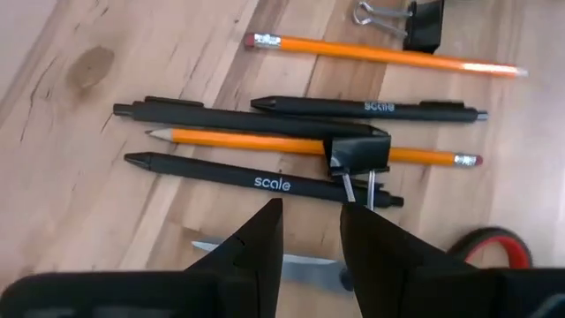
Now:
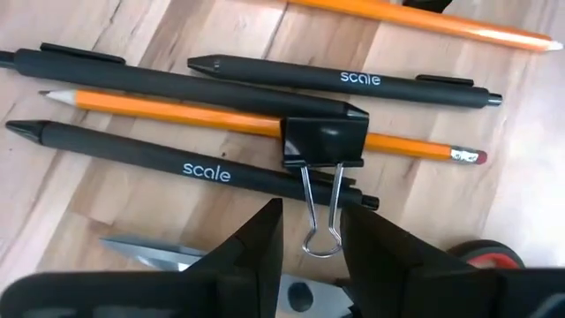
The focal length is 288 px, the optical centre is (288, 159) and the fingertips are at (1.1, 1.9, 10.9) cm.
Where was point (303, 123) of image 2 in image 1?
[344, 141]
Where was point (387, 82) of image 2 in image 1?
[399, 108]
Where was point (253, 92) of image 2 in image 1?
[299, 122]
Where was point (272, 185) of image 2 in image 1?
[321, 191]
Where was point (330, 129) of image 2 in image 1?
[364, 144]
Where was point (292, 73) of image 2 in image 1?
[328, 106]
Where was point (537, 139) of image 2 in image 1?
[521, 144]
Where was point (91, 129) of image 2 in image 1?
[183, 156]
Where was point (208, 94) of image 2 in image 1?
[266, 125]
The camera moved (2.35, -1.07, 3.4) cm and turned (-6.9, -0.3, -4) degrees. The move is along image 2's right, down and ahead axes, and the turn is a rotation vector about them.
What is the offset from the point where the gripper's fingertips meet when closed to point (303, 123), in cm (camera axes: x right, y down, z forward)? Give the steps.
In image 1: (344, 141)
Lens distortion: small
With the camera's turn undone = (344, 141) rotated by (6.9, 0.3, 4) degrees = (349, 110)
Disparity in x = 349 − 303 = 46 px
Pixels from centre = 349 − 288 = 61 px
Depth = (focal length × move right − pixels from centre × move ahead) / disparity = (288 × 2.35 − 61 × 3.4) / 46 = (676.8 − 207.4) / 46 = 469.4 / 46 = 10.2 cm
Right of the camera = (x − centre x) × depth / focal length = (303 − 288) × 10.2 / 288 = 0.5 cm
Down from the camera = (y − centre y) × depth / focal length = (123 − 159) × 10.2 / 288 = -1.3 cm
From the fingertips = (right, down, depth) − fingertips = (0.5, -1.3, 10.2) − (1.1, 1.9, 10.9) = (-0.6, -3.2, -0.7) cm
Would the fingertips close on that exact spot? no
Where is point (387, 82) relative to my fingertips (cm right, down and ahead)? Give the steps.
In image 1: (399, 108)
Lens distortion: small
With the camera's turn undone = (399, 108) rotated by (6.9, 0.3, 4) degrees = (408, 79)
Disparity in x = 408 − 387 = 21 px
Pixels from centre = 408 − 288 = 120 px
Depth = (focal length × move right − pixels from centre × move ahead) / disparity = (288 × 2.35 − 120 × 3.4) / 21 = (676.8 − 408) / 21 = 268.8 / 21 = 12.8 cm
Right of the camera = (x − centre x) × depth / focal length = (387 − 288) × 12.8 / 288 = 4.4 cm
Down from the camera = (y − centre y) × depth / focal length = (82 − 159) × 12.8 / 288 = -3.4 cm
From the fingertips = (right, down, depth) − fingertips = (4.4, -3.4, 12.8) − (1.1, 1.9, 10.9) = (3.3, -5.3, 1.9) cm
Would the fingertips close on that exact spot? no
